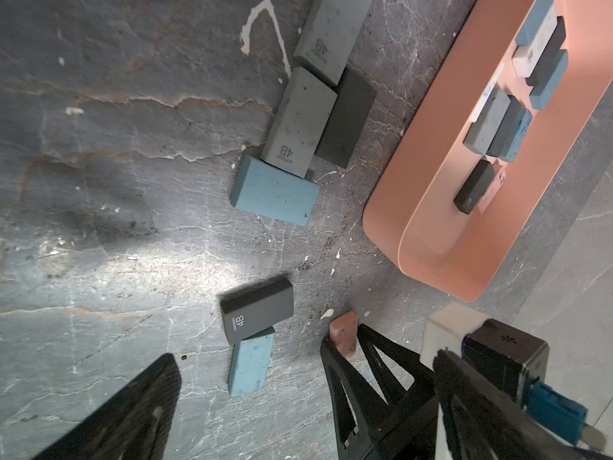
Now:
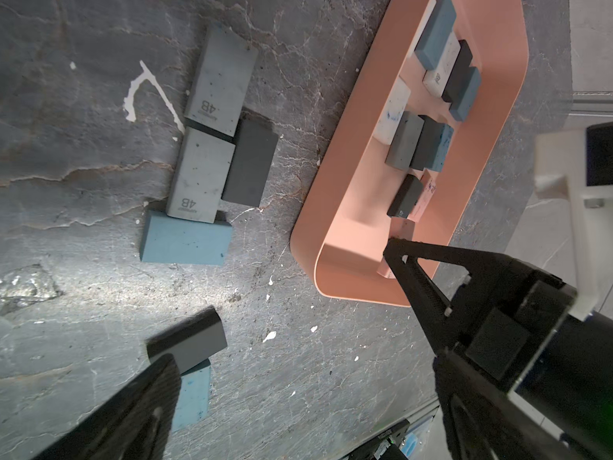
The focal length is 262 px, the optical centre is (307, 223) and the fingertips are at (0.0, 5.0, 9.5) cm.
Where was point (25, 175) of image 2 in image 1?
[143, 95]
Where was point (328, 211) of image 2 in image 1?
[422, 181]
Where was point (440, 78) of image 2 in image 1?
[533, 55]
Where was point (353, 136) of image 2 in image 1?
[450, 106]
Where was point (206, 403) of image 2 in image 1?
[264, 372]
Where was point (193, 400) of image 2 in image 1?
[255, 366]
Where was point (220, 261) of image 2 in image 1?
[303, 221]
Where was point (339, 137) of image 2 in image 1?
[430, 104]
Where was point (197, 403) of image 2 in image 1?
[258, 371]
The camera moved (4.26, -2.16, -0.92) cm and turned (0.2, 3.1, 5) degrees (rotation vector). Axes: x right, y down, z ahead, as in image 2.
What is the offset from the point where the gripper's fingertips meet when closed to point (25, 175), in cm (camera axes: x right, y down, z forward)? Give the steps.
In image 1: (143, 95)
Lens distortion: small
Without the rotation = (143, 95) rotated by (-0.2, -3.1, -5) degrees = (112, 107)
Shift in x = 112 − 25 = 87 px
Pixels from centre = 112 − 307 = -195 px
Depth = (focal length × move right − pixels from centre × move ahead) / shift = (262 × 4.26 − (-195) × (-0.92)) / 87 = (1116.12 − 179.4) / 87 = 936.72 / 87 = 10.8 cm
Right of the camera ≈ -11.7 cm
Down from the camera ≈ -1.8 cm
Offset = (right, down, depth) − fingertips = (-11.7, -1.8, 10.8) − (0.0, 5.0, 9.5) = (-11.7, -6.8, 1.3) cm
If I closed now, would that point be between the fingertips? no
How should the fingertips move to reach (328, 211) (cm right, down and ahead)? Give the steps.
In image 1: (422, 181)
Lens distortion: small
Without the rotation = (422, 181) rotated by (-0.2, -3.1, -5) degrees = (401, 174)
Shift in x = 401 − 328 = 73 px
Pixels from centre = 401 − 307 = 94 px
Depth = (focal length × move right − pixels from centre × move ahead) / shift = (262 × 4.26 − 94 × (-0.92)) / 73 = (1116.12 − (-86.48)) / 73 = 1202.6 / 73 = 16.5 cm
Right of the camera = (x − centre x) × depth / focal length = (328 − 307) × 16.5 / 262 = 1.3 cm
Down from the camera = (y − centre y) × depth / focal length = (211 − 223) × 16.5 / 262 = -0.8 cm
Offset = (right, down, depth) − fingertips = (1.3, -0.8, 16.5) − (0.0, 5.0, 9.5) = (1.3, -5.8, 7.0) cm
If I closed now, would that point be between the fingertips? no
